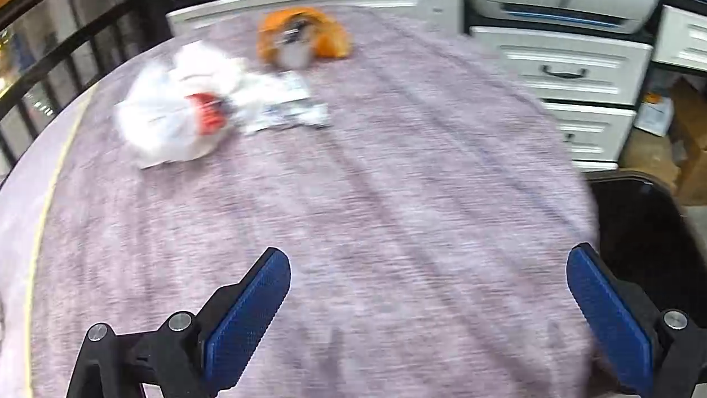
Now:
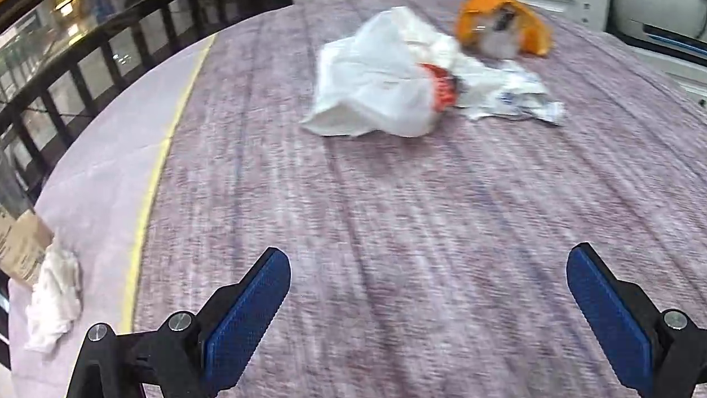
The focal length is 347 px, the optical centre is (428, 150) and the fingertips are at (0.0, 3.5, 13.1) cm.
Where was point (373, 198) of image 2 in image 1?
[161, 216]
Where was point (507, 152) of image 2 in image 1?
[268, 161]
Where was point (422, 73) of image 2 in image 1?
[188, 103]
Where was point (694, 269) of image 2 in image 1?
[443, 264]
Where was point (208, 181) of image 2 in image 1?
[71, 218]
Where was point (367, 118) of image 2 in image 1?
[142, 153]
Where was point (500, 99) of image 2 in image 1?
[265, 112]
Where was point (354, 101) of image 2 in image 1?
[129, 141]
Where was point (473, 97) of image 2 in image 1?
[249, 114]
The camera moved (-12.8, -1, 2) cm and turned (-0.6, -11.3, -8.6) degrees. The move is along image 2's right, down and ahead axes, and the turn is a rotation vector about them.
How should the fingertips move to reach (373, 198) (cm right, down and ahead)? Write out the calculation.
Same point in image 1: (161, 216)
Lens distortion: too large to triangulate
Depth ~ 21.6 cm
Right of the camera = (x - centre x) * depth / focal length = (373 - 428) * 21.6 / 347 = -3.4 cm
Down from the camera = (y - centre y) * depth / focal length = (198 - 150) * 21.6 / 347 = 3.0 cm
Offset = (right, down, depth) - fingertips = (-3.4, 3.0, 21.6) - (0.0, 3.5, 13.1) = (-3.4, -0.5, 8.5) cm
Is that point where the fingertips would close? no
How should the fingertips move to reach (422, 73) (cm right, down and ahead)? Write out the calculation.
Same point in image 1: (188, 103)
Lens distortion: too large to triangulate
Depth ~ 23.3 cm
Right of the camera ~ -0.5 cm
Down from the camera ~ -5.3 cm
Offset = (right, down, depth) - fingertips = (-0.5, -5.3, 23.3) - (0.0, 3.5, 13.1) = (-0.5, -8.8, 10.2) cm
Is that point where the fingertips would close? no
